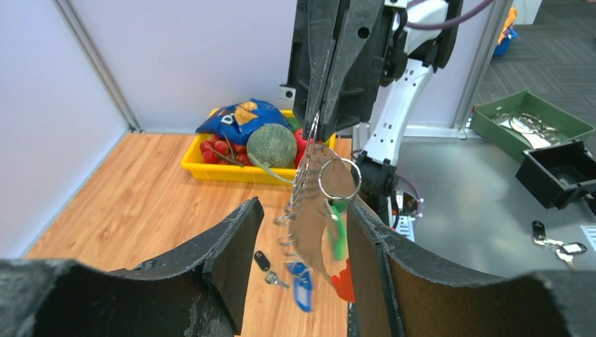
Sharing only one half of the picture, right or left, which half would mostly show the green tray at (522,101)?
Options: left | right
right
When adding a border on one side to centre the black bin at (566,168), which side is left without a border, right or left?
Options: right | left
left
